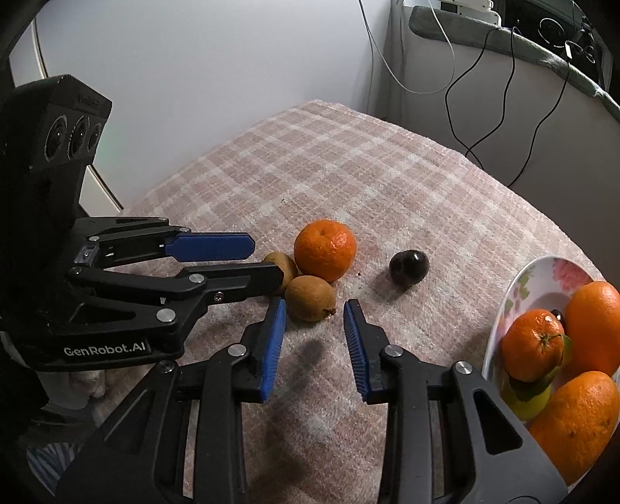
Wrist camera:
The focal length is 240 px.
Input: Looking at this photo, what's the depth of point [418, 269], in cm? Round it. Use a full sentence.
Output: Point [418, 269] is at a depth of 13 centimeters.
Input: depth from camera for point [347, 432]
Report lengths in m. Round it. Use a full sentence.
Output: Point [347, 432] appears at a camera distance of 0.10 meters.
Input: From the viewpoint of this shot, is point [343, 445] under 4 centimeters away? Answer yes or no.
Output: No
